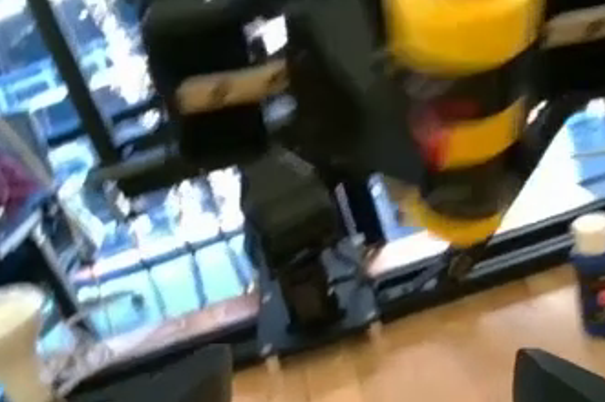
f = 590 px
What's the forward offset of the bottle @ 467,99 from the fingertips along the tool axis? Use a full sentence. The along-axis distance from the fingertips to the bottle @ 467,99 works out to 1.9 in.
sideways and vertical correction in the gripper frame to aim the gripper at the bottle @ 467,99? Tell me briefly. Move 1.0 in to the right and 1.8 in up.
